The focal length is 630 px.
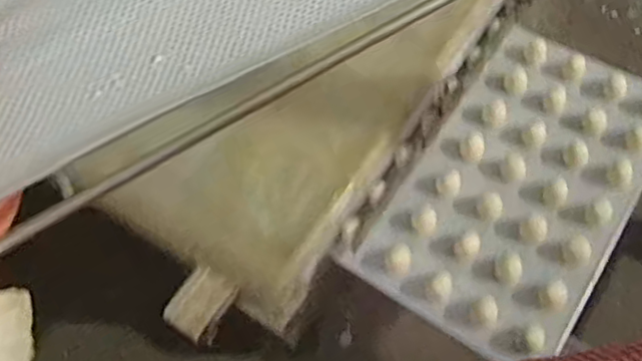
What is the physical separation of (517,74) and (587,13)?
29.88 inches

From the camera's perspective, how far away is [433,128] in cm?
132.6

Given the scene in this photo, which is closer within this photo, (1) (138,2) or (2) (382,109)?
(1) (138,2)

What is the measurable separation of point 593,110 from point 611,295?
62.3 centimetres

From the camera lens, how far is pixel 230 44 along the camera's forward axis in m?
0.333

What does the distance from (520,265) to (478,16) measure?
0.774 m

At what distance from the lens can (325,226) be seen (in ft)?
1.521

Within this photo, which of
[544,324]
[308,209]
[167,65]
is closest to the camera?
[167,65]

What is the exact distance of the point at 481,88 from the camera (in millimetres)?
1415

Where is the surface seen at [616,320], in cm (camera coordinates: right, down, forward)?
(81.4, 38.9, 164.8)

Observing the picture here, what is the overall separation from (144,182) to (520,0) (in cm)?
169.7

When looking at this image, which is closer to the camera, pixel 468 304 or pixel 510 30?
pixel 468 304

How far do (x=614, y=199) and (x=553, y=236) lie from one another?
0.150m

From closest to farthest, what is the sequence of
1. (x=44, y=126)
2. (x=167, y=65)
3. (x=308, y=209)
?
(x=44, y=126)
(x=167, y=65)
(x=308, y=209)

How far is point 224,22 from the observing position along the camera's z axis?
331mm

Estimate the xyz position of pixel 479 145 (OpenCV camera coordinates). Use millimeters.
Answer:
(346, -75, 1332)

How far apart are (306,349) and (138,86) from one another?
137.3 centimetres

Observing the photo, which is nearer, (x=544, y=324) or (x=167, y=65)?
(x=167, y=65)

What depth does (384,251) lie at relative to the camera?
1.287 metres

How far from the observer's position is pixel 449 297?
1.201 metres

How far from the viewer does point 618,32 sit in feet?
6.260

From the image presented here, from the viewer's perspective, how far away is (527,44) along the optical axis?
1401 millimetres

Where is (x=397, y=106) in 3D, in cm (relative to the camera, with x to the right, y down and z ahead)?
(6.0, -5.8, 48.3)
